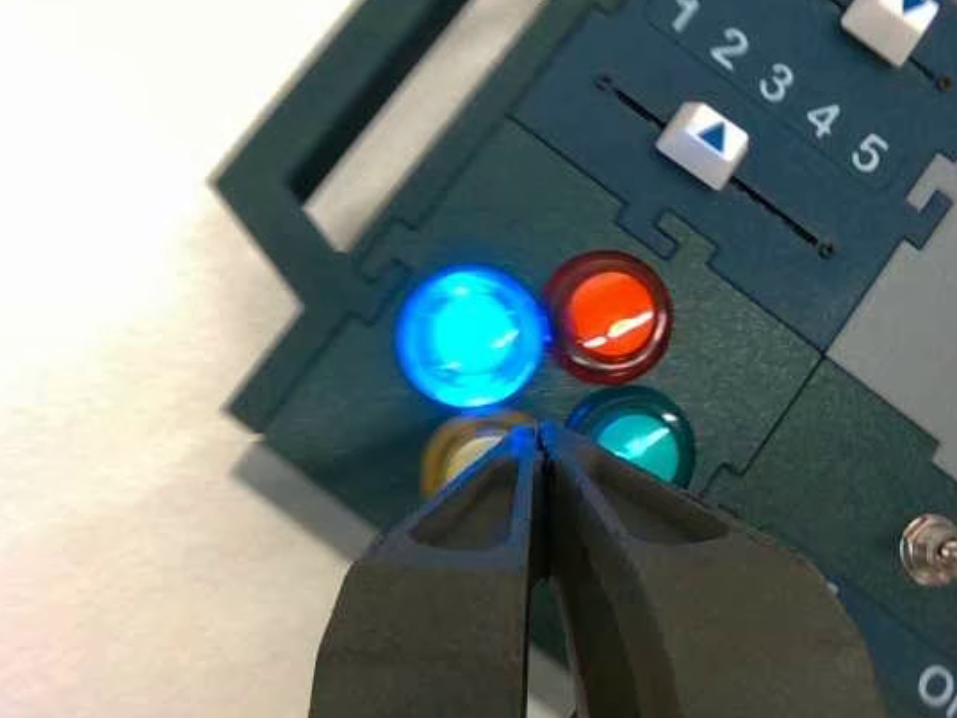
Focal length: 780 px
Input: What distance is the blue button located at (471, 328) from the camera at in metres? Round it.
Output: 0.18
Input: The blue button located at (471, 328) less wide than 0.06 m? (yes/no)
Output: Yes.
